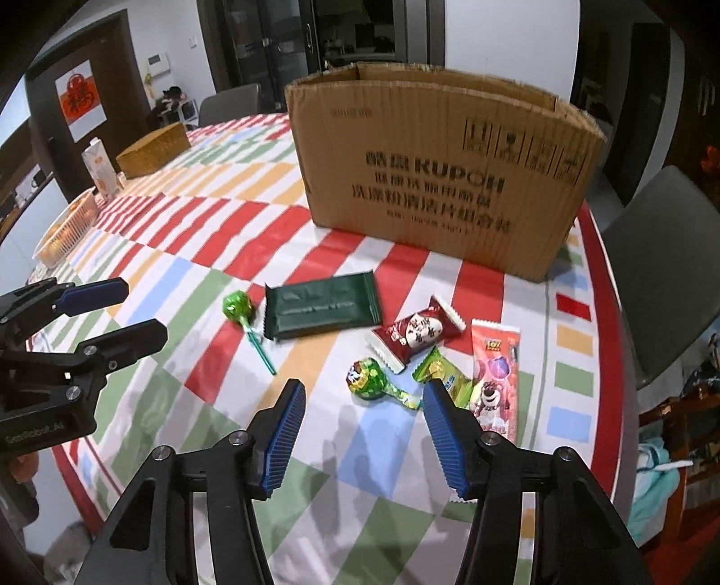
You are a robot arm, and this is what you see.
If the green lollipop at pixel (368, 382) and the red candy packet at pixel (496, 342) swapped places, which way would the green lollipop have to move across the image, left or right? right
If the green lollipop were shoved sideways into the red candy packet at pixel (496, 342), which side of the green lollipop would take the hit, right or left, as the camera sees it? right
